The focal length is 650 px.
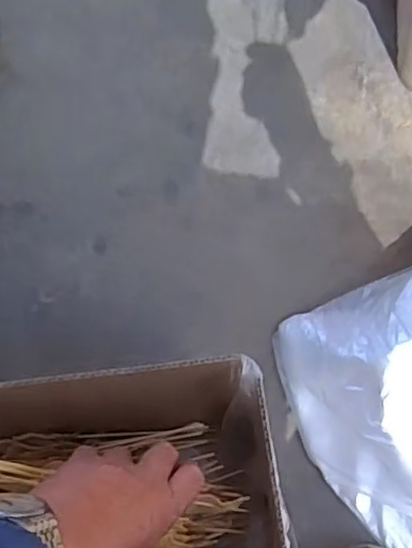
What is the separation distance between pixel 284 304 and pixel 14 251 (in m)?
0.307

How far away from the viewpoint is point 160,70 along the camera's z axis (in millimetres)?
831

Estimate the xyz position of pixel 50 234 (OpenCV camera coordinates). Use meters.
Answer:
(-0.172, -0.039, 0.768)

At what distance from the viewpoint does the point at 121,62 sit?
83.9cm

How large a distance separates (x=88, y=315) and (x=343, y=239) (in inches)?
11.68

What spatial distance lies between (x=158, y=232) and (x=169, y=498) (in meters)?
0.397

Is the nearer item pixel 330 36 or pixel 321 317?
pixel 321 317

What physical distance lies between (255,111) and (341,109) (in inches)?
3.99

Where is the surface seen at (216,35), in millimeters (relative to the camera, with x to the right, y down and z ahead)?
(18, -282, 841)

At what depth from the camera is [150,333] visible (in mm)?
722

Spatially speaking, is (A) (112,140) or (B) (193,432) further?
(A) (112,140)

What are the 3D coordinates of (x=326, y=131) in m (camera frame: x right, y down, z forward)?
(0.145, -0.163, 0.783)

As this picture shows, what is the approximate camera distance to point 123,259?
0.746 meters

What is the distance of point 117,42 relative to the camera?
851 mm

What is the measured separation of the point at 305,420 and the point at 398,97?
0.403m

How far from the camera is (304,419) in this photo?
64.9 centimetres

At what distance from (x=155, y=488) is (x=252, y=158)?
18.60 inches

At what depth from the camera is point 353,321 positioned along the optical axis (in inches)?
25.20

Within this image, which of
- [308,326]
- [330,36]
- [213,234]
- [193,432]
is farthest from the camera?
[330,36]

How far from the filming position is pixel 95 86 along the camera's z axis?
0.827 m

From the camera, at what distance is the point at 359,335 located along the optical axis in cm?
62.1

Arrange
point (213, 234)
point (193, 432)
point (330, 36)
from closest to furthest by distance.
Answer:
point (193, 432) → point (213, 234) → point (330, 36)

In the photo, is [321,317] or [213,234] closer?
[321,317]
